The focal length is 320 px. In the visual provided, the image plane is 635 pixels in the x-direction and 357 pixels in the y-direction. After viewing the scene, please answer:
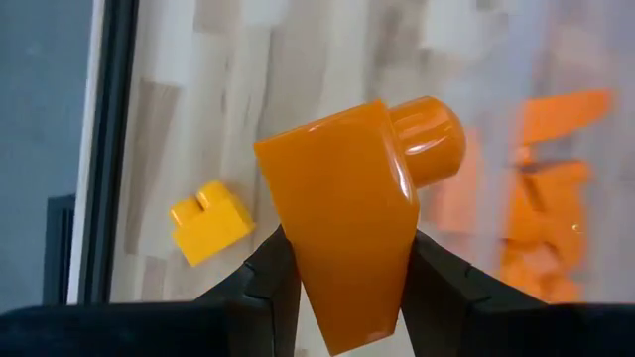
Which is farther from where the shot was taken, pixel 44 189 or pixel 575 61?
pixel 44 189

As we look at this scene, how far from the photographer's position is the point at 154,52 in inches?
11.94

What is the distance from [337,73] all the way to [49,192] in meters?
1.31

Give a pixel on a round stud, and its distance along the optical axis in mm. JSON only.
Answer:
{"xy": [426, 140], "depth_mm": 90}

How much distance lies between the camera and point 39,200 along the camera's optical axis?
114.8cm

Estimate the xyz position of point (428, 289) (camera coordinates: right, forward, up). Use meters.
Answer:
(0.026, 0.076, -0.026)

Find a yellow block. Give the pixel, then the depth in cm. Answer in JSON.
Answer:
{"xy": [208, 219], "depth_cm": 28.7}

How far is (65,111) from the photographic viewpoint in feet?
3.69

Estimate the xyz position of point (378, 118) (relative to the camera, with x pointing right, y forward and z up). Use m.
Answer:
(0.015, 0.084, 0.017)

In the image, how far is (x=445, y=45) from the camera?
1.010ft

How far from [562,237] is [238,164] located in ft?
1.01

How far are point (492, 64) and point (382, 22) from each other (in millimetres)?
115

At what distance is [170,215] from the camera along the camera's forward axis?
0.29 meters

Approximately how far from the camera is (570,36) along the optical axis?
0.31 meters

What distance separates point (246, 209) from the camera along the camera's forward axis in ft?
1.04

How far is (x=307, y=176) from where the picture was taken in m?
0.09

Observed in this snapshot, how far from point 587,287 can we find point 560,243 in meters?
0.09

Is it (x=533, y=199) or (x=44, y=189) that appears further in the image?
(x=44, y=189)

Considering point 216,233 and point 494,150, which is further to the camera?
point 494,150
